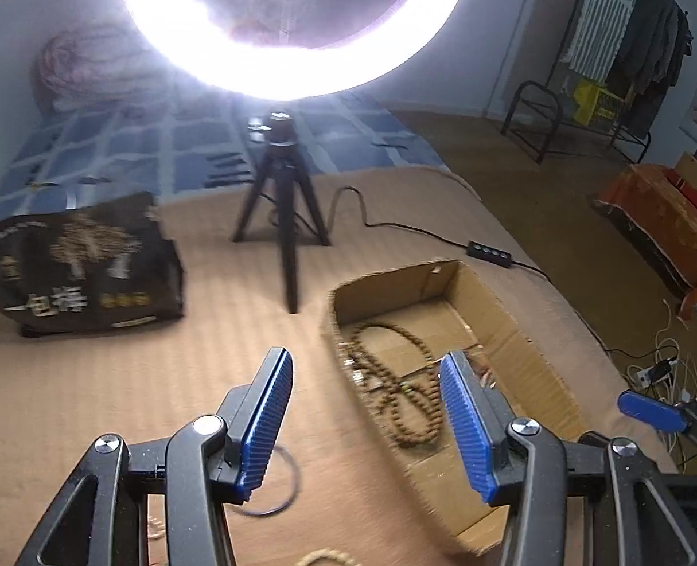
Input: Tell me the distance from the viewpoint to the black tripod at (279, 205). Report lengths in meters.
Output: I'd estimate 0.328 m.
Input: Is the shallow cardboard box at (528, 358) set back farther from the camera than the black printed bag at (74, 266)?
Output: yes
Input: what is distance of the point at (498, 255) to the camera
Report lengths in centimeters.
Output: Maybe 46.8 cm.
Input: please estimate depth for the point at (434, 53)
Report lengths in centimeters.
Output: Depth: 148.6 cm.
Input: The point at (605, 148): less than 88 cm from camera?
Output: no
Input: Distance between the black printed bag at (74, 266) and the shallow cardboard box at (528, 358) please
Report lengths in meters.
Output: I'd say 0.449 m.
